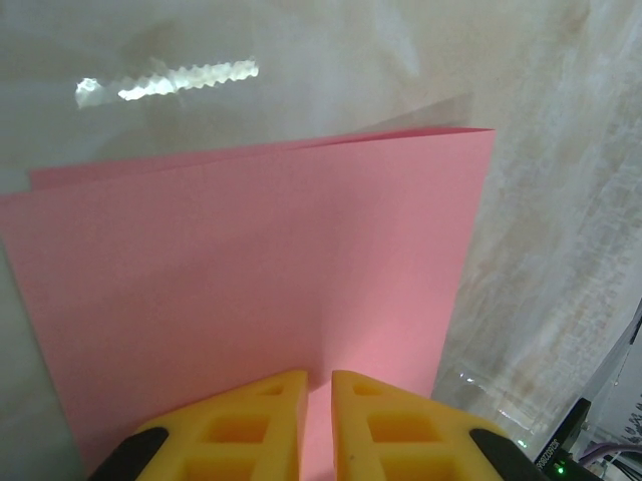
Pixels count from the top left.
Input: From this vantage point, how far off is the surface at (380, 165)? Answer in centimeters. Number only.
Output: 8.1
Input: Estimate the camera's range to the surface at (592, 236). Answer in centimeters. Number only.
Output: 22.1
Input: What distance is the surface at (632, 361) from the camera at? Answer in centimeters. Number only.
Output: 58.7
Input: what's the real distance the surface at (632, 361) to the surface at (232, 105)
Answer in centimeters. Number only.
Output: 74.8
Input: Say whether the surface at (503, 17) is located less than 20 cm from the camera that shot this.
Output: yes
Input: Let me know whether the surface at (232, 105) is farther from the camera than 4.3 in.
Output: no
